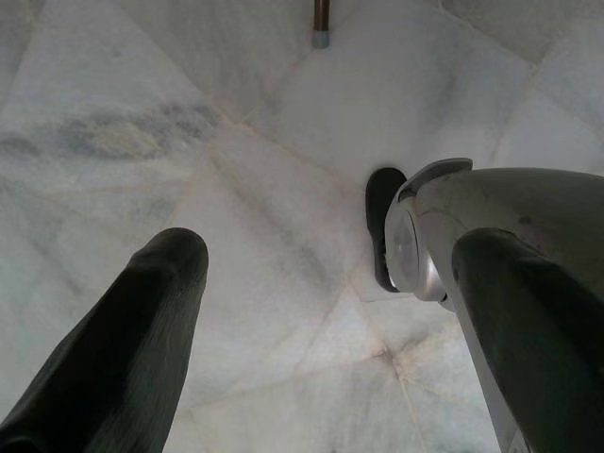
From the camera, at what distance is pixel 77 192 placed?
1.791 feet

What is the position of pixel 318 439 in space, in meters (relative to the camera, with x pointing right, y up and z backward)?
(0.020, -0.336, -0.601)

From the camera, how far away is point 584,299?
0.216ft

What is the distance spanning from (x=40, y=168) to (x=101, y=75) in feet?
0.520

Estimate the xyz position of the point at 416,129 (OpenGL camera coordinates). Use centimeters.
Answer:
(15.4, 13.2, -53.2)

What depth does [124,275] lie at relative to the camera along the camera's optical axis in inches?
2.94

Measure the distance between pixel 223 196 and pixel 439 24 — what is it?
1.236ft

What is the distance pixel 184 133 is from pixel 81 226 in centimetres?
20.2

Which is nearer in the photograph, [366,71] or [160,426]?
[160,426]

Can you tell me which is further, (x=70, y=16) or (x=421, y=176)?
(x=70, y=16)

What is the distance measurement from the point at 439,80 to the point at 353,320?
36.1cm

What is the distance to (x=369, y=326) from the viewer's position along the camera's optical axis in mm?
578

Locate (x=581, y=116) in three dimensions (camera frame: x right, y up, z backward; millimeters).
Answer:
(381, 150, -528)

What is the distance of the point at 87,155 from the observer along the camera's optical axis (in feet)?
1.767

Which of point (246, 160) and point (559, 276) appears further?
point (246, 160)

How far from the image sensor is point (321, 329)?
0.580m

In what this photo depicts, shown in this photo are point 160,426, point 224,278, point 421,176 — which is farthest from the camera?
point 224,278

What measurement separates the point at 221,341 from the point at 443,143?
1.420ft

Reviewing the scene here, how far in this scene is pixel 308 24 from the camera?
0.511m

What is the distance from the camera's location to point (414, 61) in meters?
0.520

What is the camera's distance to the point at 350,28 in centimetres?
51.3

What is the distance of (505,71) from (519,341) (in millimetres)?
555

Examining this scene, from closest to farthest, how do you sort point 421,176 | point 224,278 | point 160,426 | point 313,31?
point 160,426 < point 421,176 < point 313,31 < point 224,278
